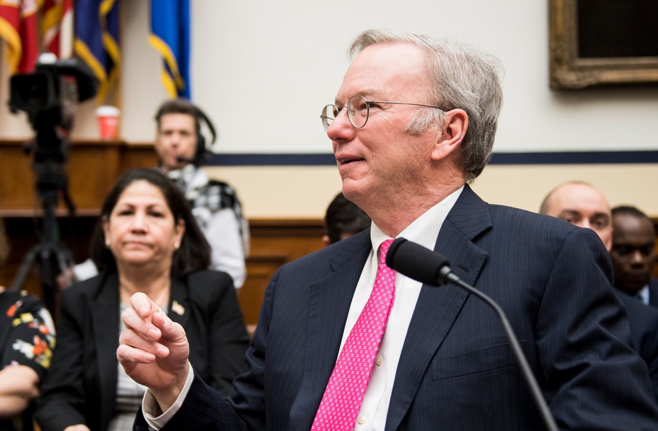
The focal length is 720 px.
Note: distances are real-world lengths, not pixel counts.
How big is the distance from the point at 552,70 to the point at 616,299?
3.30m

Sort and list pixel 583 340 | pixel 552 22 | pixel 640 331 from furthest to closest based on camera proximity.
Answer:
pixel 552 22 > pixel 640 331 > pixel 583 340

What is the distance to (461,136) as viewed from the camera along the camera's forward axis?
1602 mm

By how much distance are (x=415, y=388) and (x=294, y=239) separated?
10.2ft

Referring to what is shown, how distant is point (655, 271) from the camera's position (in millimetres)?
4180

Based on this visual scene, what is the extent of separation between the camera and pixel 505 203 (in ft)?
14.3

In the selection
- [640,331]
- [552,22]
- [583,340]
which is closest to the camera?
[583,340]

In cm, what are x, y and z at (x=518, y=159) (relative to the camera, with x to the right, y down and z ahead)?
(115, -34, 440)

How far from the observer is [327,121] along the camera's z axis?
1.78m

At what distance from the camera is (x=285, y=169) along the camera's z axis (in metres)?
4.53

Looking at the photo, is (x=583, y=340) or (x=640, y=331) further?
(x=640, y=331)

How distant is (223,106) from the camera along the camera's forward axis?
4.60 m

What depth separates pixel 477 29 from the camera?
4.43m

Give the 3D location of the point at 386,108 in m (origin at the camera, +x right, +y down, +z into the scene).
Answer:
(0.12, -0.23, 1.56)

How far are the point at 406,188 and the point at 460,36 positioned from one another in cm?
309

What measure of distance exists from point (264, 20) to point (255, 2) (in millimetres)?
131

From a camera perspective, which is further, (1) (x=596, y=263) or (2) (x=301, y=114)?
(2) (x=301, y=114)

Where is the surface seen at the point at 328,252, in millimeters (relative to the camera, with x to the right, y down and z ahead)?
(-2, 91, 1763)

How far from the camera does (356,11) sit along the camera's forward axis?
4523mm

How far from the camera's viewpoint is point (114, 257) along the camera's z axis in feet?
9.14

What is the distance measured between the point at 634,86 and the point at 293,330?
3.49m

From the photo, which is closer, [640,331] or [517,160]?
[640,331]

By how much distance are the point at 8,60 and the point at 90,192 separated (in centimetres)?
101
